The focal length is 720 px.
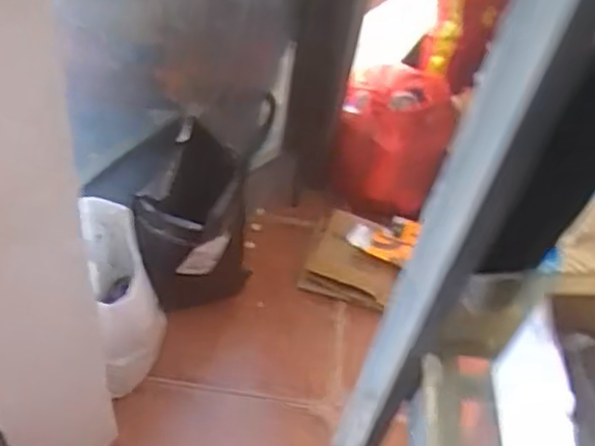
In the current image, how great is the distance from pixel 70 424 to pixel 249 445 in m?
0.40

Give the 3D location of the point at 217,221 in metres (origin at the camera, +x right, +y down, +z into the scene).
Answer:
(-0.153, -0.002, 1.346)

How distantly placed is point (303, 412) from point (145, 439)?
1.045ft

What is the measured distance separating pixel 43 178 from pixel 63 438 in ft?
1.73

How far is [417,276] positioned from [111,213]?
2.421 ft

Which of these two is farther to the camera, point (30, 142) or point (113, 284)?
point (113, 284)

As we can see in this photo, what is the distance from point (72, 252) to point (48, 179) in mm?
114

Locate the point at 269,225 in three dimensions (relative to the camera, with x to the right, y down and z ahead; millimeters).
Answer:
(-73, 9, 1737)

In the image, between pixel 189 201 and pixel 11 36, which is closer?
pixel 11 36

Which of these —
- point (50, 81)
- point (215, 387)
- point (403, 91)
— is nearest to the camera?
point (50, 81)

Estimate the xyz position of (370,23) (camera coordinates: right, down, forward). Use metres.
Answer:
(0.161, -0.467, 1.795)

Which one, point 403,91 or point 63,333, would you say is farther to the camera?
point 403,91

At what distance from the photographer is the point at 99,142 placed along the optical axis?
4.208 feet

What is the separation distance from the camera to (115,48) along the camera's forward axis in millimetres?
1200

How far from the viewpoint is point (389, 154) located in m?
1.71

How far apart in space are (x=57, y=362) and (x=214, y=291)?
51.5cm

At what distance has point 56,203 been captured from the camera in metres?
0.83

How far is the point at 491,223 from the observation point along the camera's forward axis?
558 mm

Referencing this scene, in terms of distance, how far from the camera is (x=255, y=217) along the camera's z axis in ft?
5.67

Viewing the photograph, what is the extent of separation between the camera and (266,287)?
1.63 metres

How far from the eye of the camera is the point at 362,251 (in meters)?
1.67

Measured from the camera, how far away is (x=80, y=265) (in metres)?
0.92

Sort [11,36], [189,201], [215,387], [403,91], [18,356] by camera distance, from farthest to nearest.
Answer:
[403,91] → [215,387] → [189,201] → [18,356] → [11,36]
